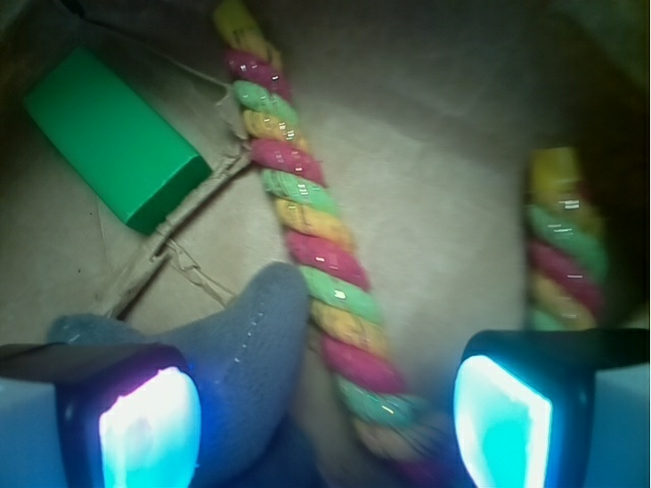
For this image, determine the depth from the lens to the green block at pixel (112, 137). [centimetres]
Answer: 9.7 centimetres
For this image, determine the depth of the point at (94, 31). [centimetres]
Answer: 11.8 centimetres
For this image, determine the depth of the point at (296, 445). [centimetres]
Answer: 9.1 centimetres
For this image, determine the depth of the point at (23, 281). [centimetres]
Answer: 10.3 centimetres
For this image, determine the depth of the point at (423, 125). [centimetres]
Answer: 10.6 centimetres
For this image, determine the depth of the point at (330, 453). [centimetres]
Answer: 9.2 centimetres
